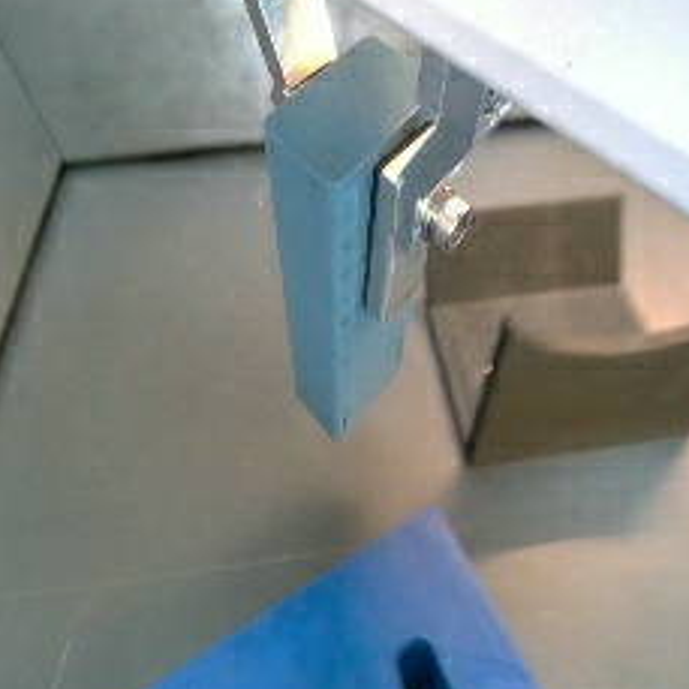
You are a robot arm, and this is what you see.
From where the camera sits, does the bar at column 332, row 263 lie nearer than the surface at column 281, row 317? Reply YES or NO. YES.
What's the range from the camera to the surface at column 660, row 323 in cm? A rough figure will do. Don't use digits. Twenty-eight centimetres.
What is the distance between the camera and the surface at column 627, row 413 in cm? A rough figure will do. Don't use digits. Twenty-two centimetres.
